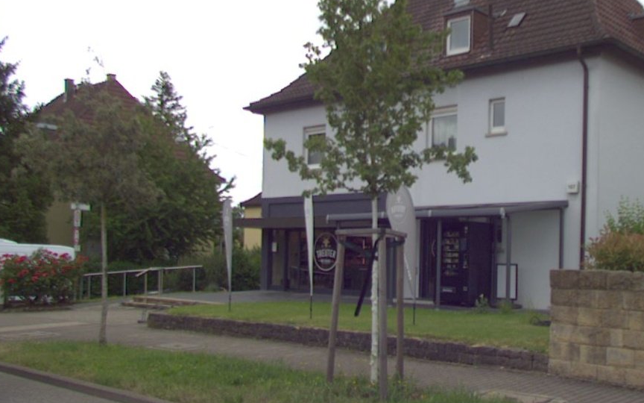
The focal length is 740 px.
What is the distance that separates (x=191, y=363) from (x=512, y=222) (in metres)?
11.1

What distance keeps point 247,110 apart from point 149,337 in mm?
13081

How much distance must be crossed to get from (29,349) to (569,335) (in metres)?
8.55

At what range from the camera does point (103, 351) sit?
11900 mm

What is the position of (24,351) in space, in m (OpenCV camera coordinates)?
(-4.66, 2.32, 12.10)

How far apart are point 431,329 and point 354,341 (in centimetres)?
127

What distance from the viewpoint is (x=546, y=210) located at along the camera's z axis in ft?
59.7

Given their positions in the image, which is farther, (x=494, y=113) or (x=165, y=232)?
(x=165, y=232)

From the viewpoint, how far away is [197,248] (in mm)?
46097

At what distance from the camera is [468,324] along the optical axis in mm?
13139

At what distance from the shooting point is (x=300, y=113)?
25378mm

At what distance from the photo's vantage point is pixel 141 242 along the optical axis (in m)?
38.4

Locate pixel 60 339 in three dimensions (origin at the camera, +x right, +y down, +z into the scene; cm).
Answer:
(-510, 264, 1498)

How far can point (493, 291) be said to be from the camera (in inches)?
745

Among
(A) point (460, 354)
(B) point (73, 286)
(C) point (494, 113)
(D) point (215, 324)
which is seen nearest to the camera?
(A) point (460, 354)

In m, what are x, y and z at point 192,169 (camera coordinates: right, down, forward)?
(-6.29, -1.48, 37.68)

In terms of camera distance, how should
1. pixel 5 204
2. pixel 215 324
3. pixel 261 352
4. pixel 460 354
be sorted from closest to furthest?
pixel 460 354 → pixel 261 352 → pixel 215 324 → pixel 5 204

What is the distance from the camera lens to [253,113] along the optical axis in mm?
26751

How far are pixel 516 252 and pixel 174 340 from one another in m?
9.19

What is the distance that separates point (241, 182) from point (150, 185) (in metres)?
26.5

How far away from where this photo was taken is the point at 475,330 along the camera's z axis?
11.6 m

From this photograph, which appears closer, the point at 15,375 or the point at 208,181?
the point at 15,375

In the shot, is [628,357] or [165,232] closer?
[628,357]
